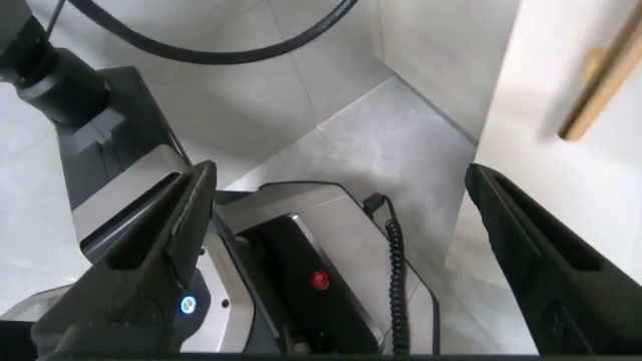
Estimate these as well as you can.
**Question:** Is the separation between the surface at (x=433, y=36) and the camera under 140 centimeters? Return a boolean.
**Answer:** True

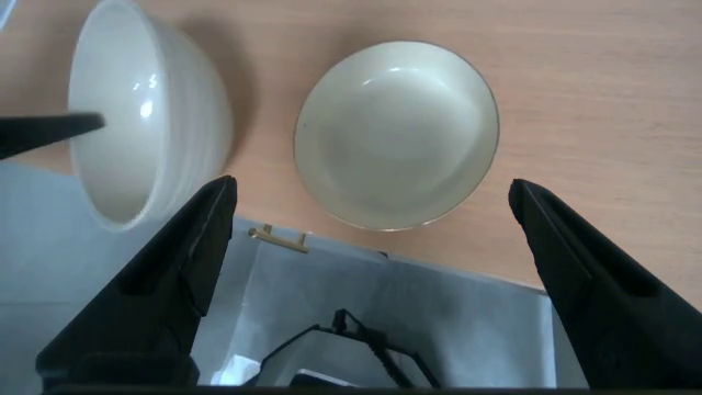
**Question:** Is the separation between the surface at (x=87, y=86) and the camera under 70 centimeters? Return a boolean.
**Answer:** True

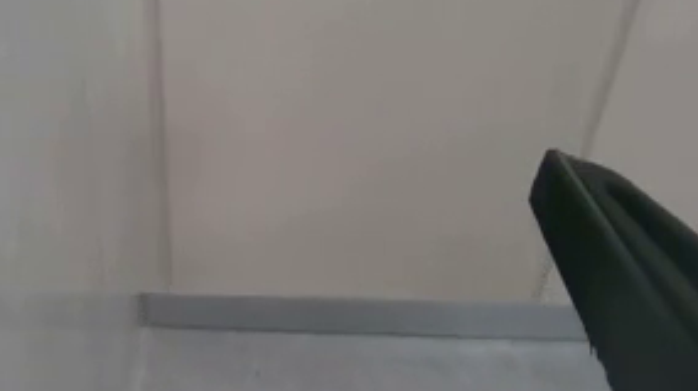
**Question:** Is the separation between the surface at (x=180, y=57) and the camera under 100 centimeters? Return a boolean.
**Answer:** True

